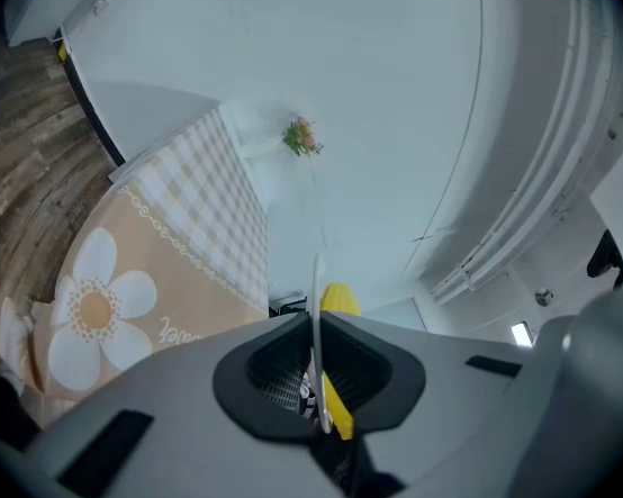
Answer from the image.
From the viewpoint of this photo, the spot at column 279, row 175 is eighty-six centimetres away.
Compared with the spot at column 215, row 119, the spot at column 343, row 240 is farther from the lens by ninety-eight centimetres.
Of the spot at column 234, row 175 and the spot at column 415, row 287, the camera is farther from the spot at column 415, row 287.
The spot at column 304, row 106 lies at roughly fifty-eight centimetres from the camera.
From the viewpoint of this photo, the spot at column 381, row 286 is two hundred forty-seven centimetres away.
